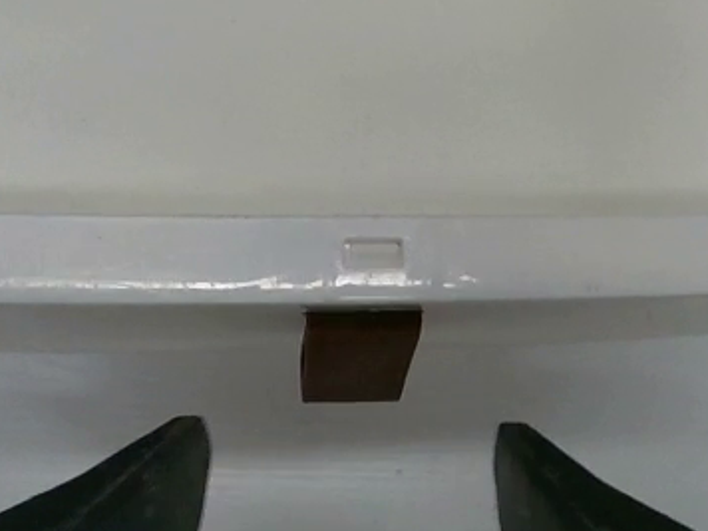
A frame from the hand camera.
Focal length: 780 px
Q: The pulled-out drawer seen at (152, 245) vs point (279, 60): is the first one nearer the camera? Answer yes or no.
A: yes
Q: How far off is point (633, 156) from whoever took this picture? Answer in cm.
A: 19.9 centimetres
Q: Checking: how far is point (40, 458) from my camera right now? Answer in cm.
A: 31.4 centimetres
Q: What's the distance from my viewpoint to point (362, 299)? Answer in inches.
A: 4.6 inches
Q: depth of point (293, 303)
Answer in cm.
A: 11.6 centimetres
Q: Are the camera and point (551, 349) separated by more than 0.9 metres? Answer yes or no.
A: no
